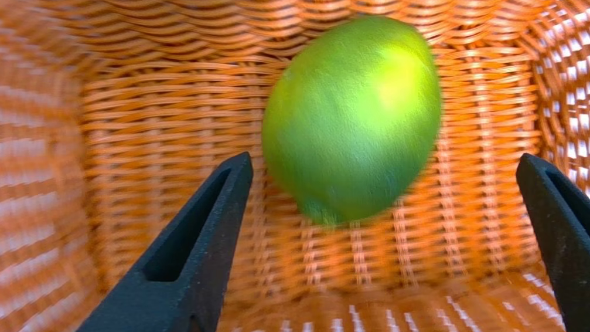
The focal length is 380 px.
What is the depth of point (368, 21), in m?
0.159
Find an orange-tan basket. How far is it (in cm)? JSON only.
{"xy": [148, 115], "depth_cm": 18.4}
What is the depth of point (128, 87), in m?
0.184
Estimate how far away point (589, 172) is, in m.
0.180
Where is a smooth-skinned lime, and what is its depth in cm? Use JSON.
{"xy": [353, 118], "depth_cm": 14.1}
